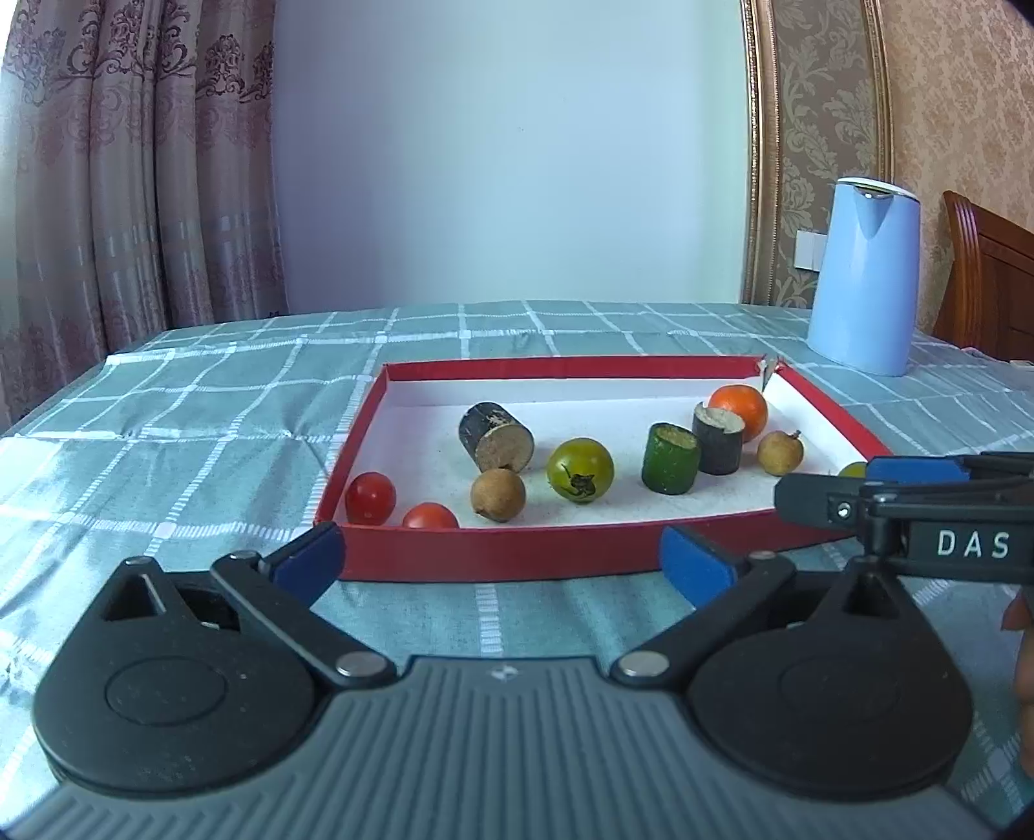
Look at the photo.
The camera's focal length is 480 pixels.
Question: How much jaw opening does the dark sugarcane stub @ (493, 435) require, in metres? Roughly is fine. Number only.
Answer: 0.03

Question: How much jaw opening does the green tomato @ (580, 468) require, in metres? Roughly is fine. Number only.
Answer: 0.03

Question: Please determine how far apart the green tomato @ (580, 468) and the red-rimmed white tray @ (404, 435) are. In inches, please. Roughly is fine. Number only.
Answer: 5

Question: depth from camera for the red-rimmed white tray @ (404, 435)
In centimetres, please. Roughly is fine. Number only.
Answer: 31

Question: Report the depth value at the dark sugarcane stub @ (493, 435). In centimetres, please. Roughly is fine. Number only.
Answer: 25

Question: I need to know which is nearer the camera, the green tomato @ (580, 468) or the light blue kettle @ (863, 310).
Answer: green tomato

